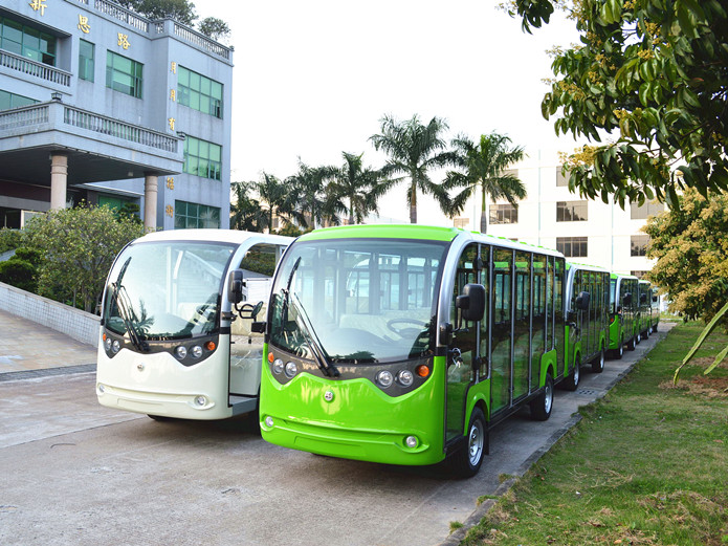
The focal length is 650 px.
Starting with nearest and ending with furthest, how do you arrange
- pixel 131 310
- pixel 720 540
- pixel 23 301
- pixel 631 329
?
pixel 720 540, pixel 131 310, pixel 23 301, pixel 631 329

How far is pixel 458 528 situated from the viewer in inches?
203

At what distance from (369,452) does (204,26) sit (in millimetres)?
49469

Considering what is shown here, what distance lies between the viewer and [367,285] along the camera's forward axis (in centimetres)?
661

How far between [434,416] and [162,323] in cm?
371

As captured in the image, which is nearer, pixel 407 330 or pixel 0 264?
pixel 407 330

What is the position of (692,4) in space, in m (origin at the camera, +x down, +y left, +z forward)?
(-1.19, -1.46, 2.88)

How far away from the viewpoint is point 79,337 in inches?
632

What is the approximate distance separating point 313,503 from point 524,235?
5617cm

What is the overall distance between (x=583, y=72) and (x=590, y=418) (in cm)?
615

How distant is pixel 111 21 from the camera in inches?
1243

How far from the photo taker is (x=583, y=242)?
2250 inches

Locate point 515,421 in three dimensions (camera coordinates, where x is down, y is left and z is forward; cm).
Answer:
(220, -224, 954)

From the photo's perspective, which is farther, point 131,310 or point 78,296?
point 78,296

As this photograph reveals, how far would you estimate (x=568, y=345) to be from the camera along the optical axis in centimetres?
1169

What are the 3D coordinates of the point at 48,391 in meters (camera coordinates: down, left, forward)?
(2.01, 5.35, 10.96)

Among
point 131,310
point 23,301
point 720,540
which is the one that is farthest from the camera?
point 23,301

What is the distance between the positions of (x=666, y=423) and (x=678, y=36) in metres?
6.99

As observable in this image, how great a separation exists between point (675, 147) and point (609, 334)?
14.1m

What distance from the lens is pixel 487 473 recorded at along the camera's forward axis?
22.6 ft

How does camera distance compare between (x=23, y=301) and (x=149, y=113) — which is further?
(x=149, y=113)

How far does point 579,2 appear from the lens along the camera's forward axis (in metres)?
5.08

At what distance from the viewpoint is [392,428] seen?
576 cm
